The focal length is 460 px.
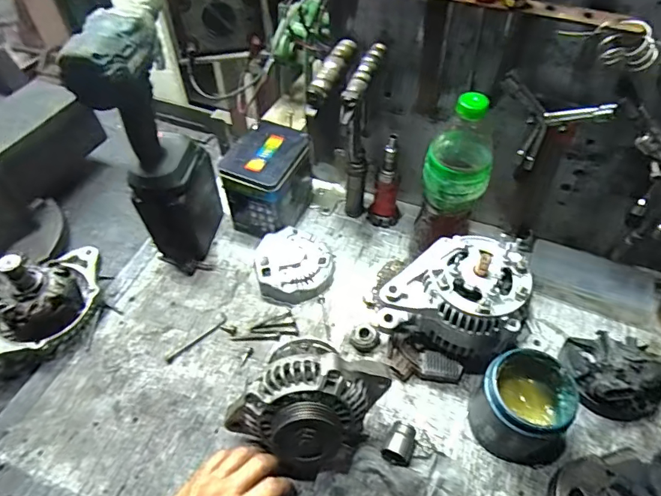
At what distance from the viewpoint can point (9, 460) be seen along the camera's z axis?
1.716 feet

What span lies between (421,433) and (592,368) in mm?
218

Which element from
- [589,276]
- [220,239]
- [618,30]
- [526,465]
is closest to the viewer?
[618,30]

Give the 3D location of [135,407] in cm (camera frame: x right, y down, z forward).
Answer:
(-23.3, 19.1, 55.7)

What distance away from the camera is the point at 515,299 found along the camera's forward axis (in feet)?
1.60

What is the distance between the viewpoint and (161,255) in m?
0.71

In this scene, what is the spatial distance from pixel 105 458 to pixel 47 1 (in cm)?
137.6

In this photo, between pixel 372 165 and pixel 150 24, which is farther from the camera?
pixel 372 165

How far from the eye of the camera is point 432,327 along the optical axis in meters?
0.54

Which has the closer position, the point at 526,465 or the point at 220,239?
the point at 526,465

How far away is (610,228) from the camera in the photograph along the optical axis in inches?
25.11

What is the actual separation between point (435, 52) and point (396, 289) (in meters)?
0.28

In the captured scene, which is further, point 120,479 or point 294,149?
point 294,149

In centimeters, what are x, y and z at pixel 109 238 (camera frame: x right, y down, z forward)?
(-35.6, -1.5, 75.4)

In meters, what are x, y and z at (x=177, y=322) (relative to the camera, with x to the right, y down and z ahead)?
(-0.208, 0.101, 0.632)

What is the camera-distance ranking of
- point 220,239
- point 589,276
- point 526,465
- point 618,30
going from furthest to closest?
1. point 220,239
2. point 589,276
3. point 526,465
4. point 618,30

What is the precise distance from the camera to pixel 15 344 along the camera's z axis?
57.4cm

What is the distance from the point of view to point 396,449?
0.49 metres

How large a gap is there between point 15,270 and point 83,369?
144 mm

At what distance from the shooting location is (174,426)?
1.780ft

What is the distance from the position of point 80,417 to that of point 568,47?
27.36 inches

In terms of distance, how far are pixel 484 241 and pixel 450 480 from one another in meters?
0.27

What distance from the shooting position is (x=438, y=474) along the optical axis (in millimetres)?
485
